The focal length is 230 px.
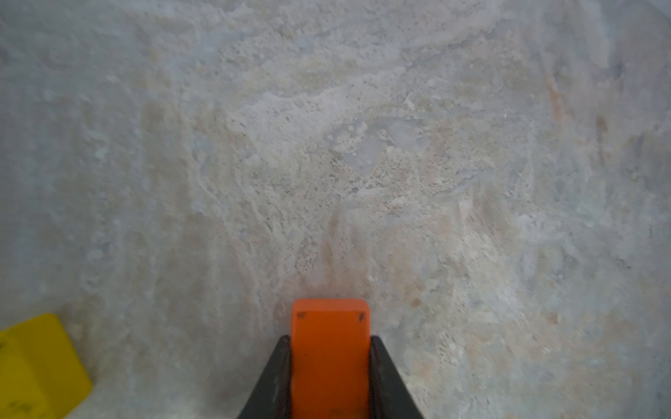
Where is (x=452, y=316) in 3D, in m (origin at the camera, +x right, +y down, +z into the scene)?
(0.062, 0.049, 0.120)

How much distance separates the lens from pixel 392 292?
0.366ft

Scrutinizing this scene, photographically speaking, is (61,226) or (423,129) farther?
(423,129)

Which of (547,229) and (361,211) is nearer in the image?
(361,211)

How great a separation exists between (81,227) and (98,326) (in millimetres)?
33

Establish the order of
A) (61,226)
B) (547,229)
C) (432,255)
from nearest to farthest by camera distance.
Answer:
1. (61,226)
2. (432,255)
3. (547,229)

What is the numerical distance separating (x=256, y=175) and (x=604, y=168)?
21.7cm

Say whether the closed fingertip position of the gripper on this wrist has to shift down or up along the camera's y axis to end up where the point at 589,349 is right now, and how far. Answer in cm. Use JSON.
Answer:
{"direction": "down", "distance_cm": 2.8}

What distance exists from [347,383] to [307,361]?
0.016 metres

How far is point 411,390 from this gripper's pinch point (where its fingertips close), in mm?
51

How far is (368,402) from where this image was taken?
8.3 cm

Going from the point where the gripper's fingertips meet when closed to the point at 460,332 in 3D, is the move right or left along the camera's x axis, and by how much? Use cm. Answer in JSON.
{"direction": "right", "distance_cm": 6.6}

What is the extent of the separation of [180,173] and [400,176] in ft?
0.313

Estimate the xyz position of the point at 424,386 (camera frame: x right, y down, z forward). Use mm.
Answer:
(46, 79, 114)

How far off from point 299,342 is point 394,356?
5.3cm

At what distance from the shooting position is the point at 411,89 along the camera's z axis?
0.118 metres

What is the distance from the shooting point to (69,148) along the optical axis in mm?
82

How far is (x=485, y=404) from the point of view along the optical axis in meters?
0.123

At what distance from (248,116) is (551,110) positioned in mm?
175

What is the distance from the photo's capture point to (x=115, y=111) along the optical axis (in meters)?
0.086

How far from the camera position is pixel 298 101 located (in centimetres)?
10.3

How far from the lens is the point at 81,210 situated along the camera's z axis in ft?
0.270

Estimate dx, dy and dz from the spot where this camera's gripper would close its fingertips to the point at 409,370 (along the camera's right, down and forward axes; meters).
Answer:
(0.037, 0.020, 0.017)

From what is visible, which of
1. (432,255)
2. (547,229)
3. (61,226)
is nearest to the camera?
(61,226)

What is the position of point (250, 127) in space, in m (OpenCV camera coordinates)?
(-0.033, -0.033, 0.098)

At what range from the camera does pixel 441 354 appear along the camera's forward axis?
4.62 inches
